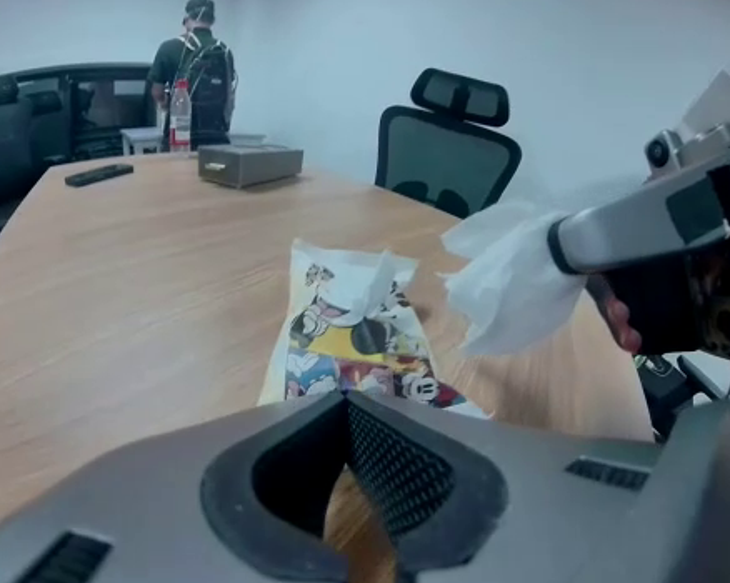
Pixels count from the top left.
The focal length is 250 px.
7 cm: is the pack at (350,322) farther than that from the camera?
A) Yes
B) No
A)
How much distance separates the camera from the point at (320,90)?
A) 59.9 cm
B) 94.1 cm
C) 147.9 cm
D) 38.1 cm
C)
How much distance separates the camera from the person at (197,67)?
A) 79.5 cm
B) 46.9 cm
A)
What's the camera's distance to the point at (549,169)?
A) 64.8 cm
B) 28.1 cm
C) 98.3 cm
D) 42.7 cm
C)
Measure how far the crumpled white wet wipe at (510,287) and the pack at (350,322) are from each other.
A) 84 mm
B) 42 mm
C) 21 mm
A)
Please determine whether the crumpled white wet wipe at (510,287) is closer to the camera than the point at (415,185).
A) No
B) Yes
B)
